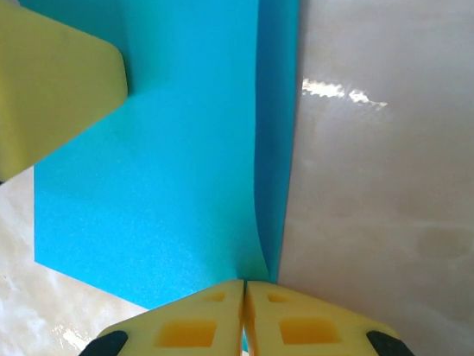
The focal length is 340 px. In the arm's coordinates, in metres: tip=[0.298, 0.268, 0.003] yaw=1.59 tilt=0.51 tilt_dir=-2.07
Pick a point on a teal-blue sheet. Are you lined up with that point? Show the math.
Teal-blue sheet: at (160, 206)
Where the gripper would land: (250, 295)
Gap right in the picture ≈ -0.026 m
Gap up in the picture ≈ 0.023 m
Picture right, in the arm's axes = (cos(yaw), sin(yaw)) = (cos(1.59), sin(1.59)) = (-0.019, 1.000)
Picture up, in the arm's axes = (-sin(yaw), cos(yaw)) = (-1.000, -0.019)
Move = gap right * picture right + gap up * picture up = -0.026 * (-0.019, 1.000) + 0.023 * (-1.000, -0.019) = (-0.023, -0.026) m
New position = tip + move = (0.298, 0.268) + (-0.023, -0.026) = (0.275, 0.242) m
Length of the move = sqrt((-0.023)^2 + (-0.026)^2) = 0.035 m
Lined up (within 0.02 m)? 0.035 >= 0.02, so no
